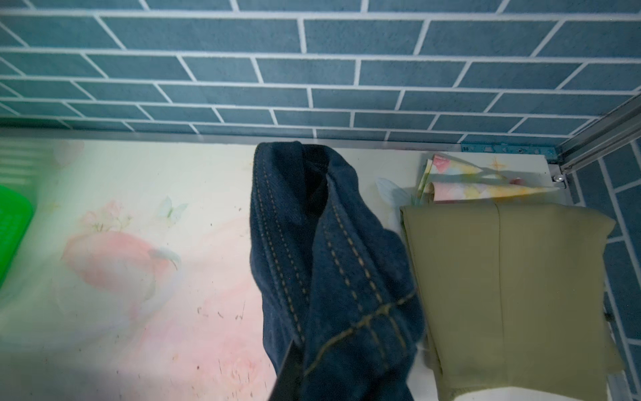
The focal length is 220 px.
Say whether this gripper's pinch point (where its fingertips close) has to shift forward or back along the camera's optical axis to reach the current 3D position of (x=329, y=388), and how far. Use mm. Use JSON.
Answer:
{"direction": "back", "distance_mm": 30}

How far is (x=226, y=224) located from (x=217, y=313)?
114 mm

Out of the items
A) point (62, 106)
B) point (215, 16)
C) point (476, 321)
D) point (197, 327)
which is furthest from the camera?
point (62, 106)

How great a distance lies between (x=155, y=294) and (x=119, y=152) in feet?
0.794

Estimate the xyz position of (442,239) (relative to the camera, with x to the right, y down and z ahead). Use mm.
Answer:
(142, 34, 276)

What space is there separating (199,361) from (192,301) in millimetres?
69

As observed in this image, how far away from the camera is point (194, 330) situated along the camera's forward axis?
296 millimetres

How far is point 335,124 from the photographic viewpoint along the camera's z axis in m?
0.372

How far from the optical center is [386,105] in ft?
1.071

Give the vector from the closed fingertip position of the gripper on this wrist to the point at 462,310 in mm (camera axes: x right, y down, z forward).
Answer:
(154, 55, 159)

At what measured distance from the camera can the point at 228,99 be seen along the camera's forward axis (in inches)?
13.15

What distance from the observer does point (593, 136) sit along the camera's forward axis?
33.4cm

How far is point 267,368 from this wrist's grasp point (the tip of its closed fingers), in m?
0.241

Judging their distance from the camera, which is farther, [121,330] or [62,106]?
[62,106]

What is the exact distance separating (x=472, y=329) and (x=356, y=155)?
0.858ft

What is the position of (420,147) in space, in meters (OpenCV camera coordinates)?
(0.163, -0.098, 0.386)

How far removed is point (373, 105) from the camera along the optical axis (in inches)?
12.91

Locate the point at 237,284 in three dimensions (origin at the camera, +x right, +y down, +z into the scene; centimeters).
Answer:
(-12.2, 9.8, 31.3)

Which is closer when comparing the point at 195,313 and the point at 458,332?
the point at 458,332

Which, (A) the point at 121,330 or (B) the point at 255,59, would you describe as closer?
(B) the point at 255,59

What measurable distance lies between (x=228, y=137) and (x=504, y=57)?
40.3 cm

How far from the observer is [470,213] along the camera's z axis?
280 millimetres

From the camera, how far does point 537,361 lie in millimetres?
238

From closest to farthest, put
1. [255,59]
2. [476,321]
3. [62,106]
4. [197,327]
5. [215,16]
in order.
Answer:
[215,16] → [476,321] → [255,59] → [197,327] → [62,106]

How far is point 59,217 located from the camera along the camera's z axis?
35.2 centimetres

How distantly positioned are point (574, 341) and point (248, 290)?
0.372 m

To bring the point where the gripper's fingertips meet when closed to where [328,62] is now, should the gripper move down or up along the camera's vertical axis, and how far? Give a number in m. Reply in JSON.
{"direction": "up", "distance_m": 0.214}
